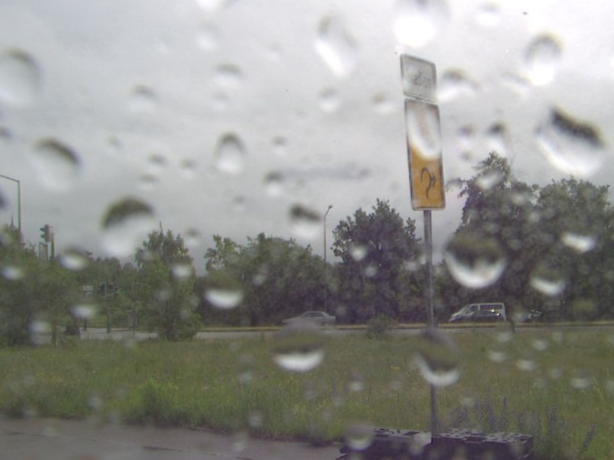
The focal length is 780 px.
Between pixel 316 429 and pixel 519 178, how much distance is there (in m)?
39.8

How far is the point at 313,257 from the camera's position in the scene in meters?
76.9

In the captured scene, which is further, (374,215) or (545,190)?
(374,215)

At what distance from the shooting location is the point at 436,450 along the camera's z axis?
6.52m

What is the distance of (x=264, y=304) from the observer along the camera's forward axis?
73612 mm

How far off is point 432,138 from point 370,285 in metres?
71.3

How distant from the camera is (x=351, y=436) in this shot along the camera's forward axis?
7.09m

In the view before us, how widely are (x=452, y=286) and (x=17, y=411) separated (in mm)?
64863

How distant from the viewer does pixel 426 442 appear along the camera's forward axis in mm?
6681

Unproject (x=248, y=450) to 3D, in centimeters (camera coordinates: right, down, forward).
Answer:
(-60, 219, 797)

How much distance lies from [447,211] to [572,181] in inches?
2785

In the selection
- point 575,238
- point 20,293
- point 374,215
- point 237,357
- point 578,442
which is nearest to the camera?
point 578,442

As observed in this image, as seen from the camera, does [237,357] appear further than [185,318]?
No

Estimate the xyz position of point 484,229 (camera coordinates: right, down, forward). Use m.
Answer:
(9.94, -0.02, 43.37)

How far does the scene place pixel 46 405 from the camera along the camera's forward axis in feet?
35.8

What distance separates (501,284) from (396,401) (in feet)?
217

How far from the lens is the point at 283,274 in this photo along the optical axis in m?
68.4

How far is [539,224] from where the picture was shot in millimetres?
42893

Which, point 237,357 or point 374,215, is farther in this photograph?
point 374,215

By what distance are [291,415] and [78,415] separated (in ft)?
10.3

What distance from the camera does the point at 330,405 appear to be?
9558 mm

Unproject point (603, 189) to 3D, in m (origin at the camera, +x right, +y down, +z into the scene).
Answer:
(28.54, -3.75, 74.17)

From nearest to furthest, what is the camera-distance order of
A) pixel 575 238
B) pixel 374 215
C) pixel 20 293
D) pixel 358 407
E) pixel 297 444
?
1. pixel 297 444
2. pixel 358 407
3. pixel 20 293
4. pixel 575 238
5. pixel 374 215
